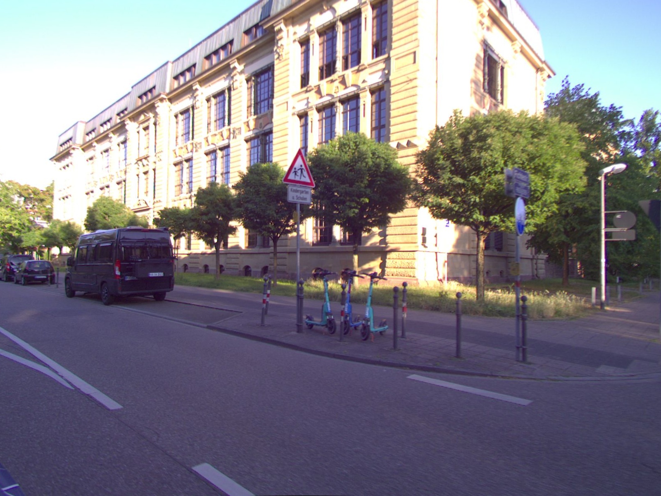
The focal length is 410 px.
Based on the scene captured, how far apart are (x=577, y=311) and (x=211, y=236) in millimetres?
17379

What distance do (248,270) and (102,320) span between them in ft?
60.8

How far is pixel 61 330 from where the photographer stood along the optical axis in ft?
29.4

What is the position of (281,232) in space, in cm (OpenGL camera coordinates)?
(-221, 70, -1828)

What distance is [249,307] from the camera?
1409 centimetres

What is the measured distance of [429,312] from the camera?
41.4ft

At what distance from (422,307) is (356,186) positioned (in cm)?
459

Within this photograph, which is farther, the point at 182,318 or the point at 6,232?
the point at 6,232

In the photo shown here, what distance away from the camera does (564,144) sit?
11.0 metres

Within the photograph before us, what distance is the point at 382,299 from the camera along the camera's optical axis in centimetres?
1534

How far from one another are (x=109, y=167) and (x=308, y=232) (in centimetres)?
3699

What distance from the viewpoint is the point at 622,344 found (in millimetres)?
8986

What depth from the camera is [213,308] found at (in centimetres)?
1350

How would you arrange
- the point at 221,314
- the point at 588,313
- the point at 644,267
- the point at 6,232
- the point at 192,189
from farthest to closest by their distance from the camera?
the point at 6,232 → the point at 192,189 → the point at 644,267 → the point at 588,313 → the point at 221,314

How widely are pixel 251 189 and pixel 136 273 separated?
263 inches

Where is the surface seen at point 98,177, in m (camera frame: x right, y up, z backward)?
(-29.97, 8.85, -51.26)

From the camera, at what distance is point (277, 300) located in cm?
1688

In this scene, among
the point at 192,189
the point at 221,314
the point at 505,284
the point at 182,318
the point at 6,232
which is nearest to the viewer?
the point at 182,318

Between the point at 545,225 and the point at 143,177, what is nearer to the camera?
the point at 545,225

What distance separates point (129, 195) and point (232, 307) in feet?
115

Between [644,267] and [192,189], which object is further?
[192,189]

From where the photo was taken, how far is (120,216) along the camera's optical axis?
1258 inches

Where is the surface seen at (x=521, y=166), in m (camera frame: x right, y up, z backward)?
(5.01, 2.08, -11.21)
